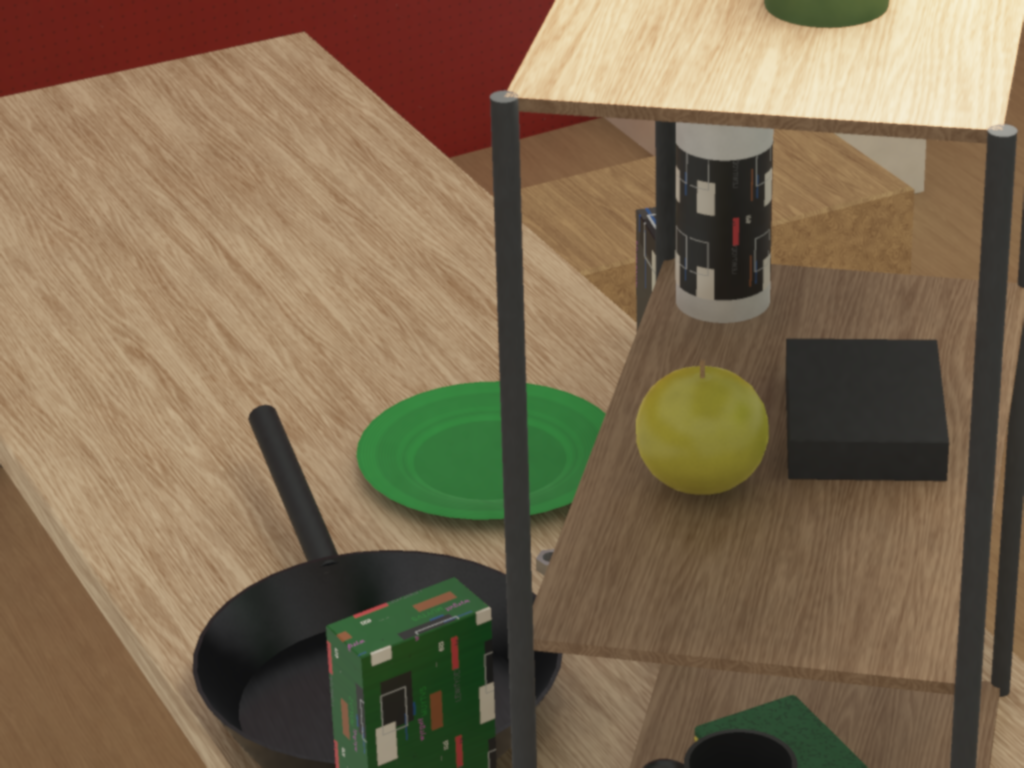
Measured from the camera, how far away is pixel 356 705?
1.694m

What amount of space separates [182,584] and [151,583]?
0.022 meters

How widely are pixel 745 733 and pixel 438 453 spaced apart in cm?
54.3

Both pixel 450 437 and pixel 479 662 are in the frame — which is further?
pixel 450 437

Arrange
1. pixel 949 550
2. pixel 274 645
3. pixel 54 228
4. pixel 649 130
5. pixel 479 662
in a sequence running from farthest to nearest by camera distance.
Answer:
pixel 649 130, pixel 54 228, pixel 274 645, pixel 479 662, pixel 949 550

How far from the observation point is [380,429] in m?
2.211

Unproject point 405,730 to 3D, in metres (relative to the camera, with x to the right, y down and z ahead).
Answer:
(-0.062, 0.201, 1.712)

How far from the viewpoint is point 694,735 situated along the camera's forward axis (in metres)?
1.881

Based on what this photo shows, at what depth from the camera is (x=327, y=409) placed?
226.5 centimetres

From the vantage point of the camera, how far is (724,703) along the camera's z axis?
6.267ft

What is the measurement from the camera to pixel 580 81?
1.332 m

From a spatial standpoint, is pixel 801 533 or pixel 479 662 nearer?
pixel 801 533

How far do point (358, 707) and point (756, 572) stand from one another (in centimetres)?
29.4

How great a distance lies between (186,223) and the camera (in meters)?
2.547

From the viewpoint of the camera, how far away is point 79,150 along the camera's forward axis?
2.681m

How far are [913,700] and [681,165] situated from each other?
41.9cm

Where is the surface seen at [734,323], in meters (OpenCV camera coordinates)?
(0.132, -0.036, 1.742)
